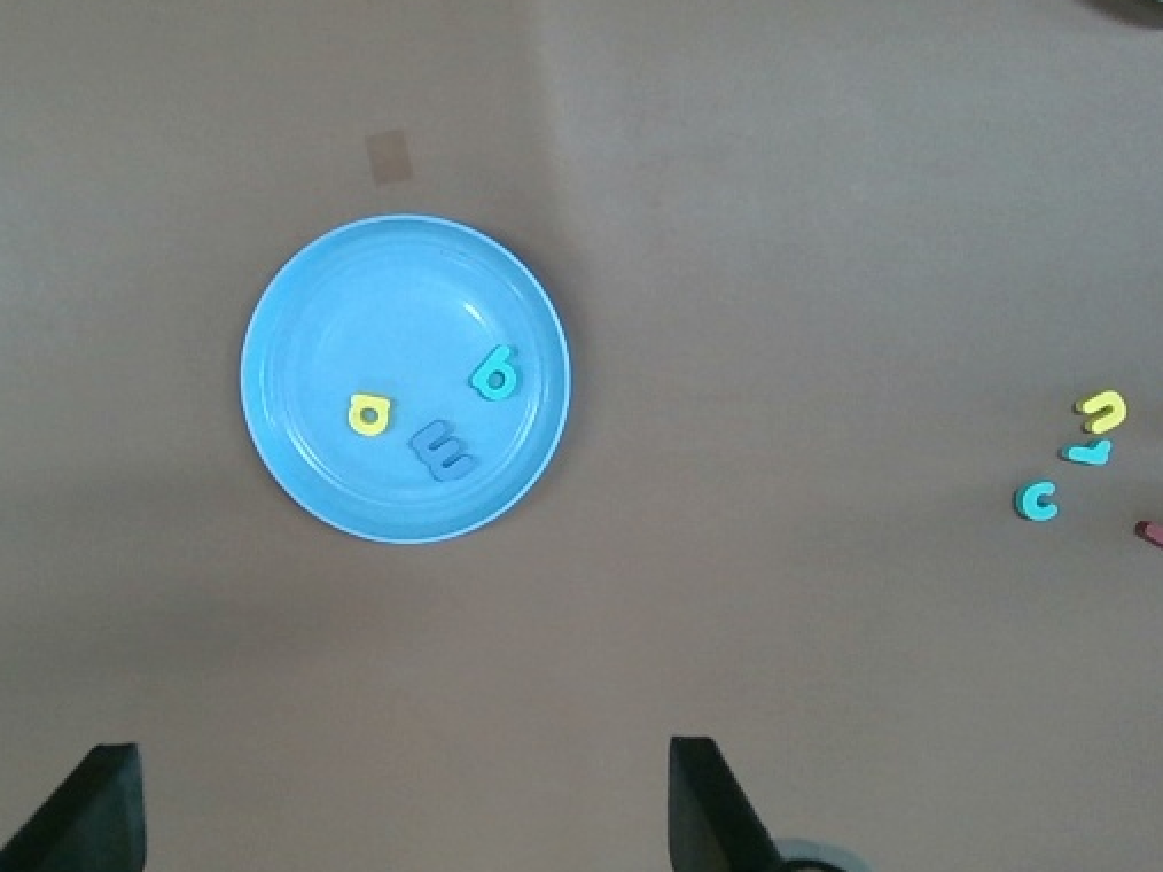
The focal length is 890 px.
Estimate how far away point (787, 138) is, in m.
0.537
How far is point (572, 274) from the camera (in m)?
0.548
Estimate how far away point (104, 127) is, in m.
0.535
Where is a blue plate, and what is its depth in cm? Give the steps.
Pixel: (416, 313)
Edge pixels: (242, 379), (570, 379)
Size in the image = 570 − 242 = 328 px
True size ≈ 19.7 cm
Depth = focal length × true size ÷ size in the image = 890 × 19.7 ÷ 328 = 53.5 cm
